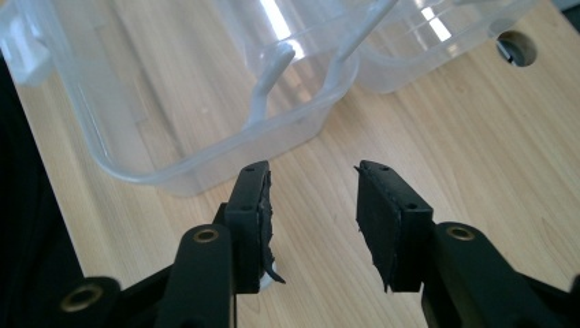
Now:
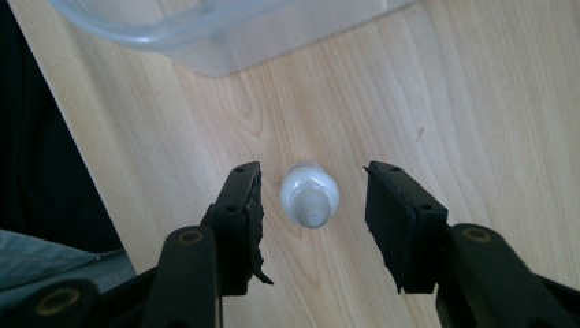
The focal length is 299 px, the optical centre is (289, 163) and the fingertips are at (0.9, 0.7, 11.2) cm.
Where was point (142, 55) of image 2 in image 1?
[136, 188]
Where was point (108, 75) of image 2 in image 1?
[110, 205]
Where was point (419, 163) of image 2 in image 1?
[339, 241]
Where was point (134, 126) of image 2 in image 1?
[126, 239]
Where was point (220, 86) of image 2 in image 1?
[191, 203]
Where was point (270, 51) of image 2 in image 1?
[224, 176]
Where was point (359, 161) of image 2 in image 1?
[295, 244]
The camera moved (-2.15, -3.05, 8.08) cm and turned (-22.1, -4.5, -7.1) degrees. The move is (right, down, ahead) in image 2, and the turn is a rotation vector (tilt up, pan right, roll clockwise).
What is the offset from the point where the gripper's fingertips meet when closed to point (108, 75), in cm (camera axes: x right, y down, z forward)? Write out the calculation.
In image 1: (110, 205)
Lens distortion: small
With the camera's turn undone = (110, 205) rotated by (22.1, 4.5, 7.1) degrees = (139, 68)
Shift in x = 139 - 108 = 31 px
Pixels from centre = 139 - 289 = -150 px
Depth = (focal length · move right - pixels from centre · move ahead) / shift = (299 · (-2.15) - (-150) · 8.08) / 31 = (-642.85 - (-1212)) / 31 = 569.15 / 31 = 18.4 cm
Right of the camera ≈ -11.3 cm
Down from the camera ≈ -5.5 cm
Offset = (right, down, depth) - fingertips = (-11.3, -5.5, 18.4) - (0.9, 0.7, 11.2) = (-12.2, -6.2, 7.2) cm
Between the fingers? no
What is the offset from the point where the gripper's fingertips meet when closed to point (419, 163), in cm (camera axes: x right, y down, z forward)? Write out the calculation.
In image 1: (339, 241)
Lens distortion: small
With the camera's turn undone = (339, 241) rotated by (22.1, 4.5, 7.1) degrees = (359, 131)
Shift in x = 359 - 419 = -60 px
Pixels from centre = 359 - 289 = 70 px
Depth = (focal length · move right - pixels from centre · move ahead) / shift = (299 · (-2.15) - 70 · 8.08) / (-60) = (-642.85 - 565.6) / (-60) = -1208.45 / (-60) = 20.1 cm
Right of the camera = (x - centre x) · depth / focal length = (419 - 289) · 20.1 / 299 = 8.7 cm
Down from the camera = (y - centre y) · depth / focal length = (163 - 163) · 20.1 / 299 = 0.0 cm
Offset = (right, down, depth) - fingertips = (8.7, 0.0, 20.1) - (0.9, 0.7, 11.2) = (7.8, -0.7, 8.9) cm
Between the fingers? no
